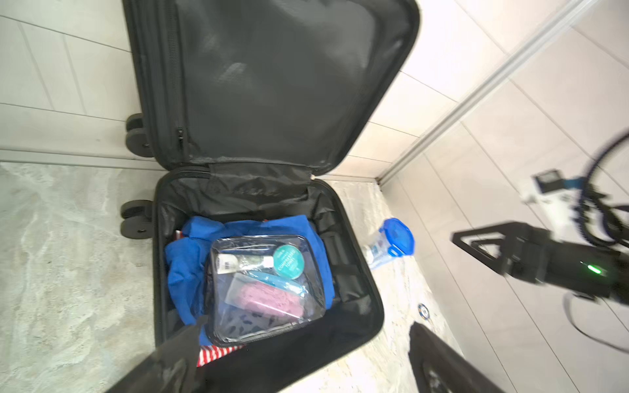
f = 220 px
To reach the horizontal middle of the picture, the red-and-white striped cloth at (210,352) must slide right.
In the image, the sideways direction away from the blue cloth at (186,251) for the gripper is right.
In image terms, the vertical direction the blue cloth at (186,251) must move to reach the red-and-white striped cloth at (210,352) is down.
